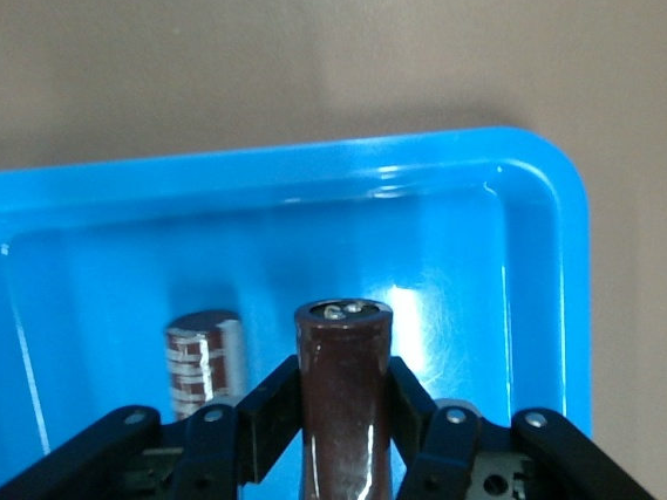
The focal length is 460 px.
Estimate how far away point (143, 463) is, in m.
0.10
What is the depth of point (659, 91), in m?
0.21
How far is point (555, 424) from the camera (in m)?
0.10
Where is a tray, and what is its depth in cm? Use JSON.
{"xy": [456, 227], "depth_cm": 20.4}
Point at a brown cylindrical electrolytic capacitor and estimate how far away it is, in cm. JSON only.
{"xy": [341, 333], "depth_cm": 12.6}
